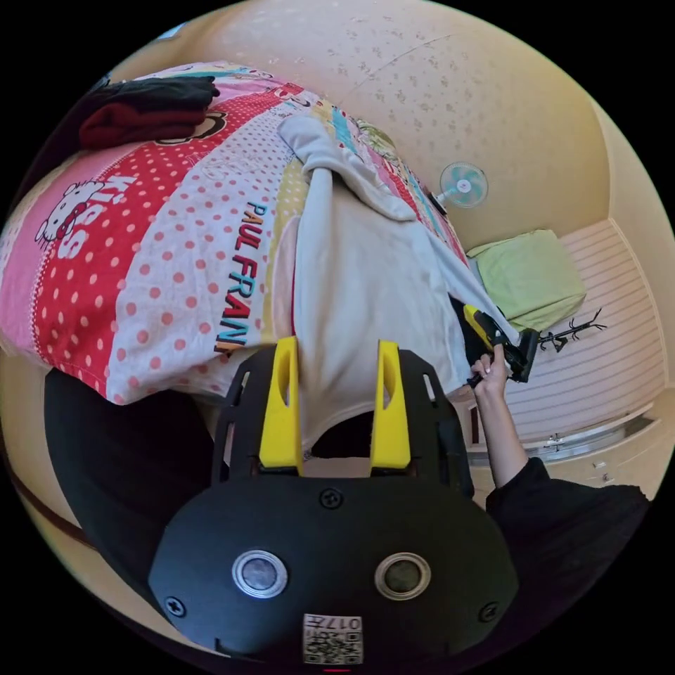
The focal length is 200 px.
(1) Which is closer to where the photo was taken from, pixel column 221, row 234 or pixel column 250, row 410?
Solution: Pixel column 250, row 410
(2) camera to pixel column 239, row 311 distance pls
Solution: 0.162 m
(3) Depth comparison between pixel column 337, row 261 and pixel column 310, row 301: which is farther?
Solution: Pixel column 337, row 261
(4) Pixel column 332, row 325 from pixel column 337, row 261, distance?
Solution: 0.104 m
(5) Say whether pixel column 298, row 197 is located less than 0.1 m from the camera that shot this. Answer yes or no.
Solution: No
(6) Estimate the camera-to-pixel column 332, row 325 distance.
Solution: 0.231 m
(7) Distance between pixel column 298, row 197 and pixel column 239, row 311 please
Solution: 0.229 m
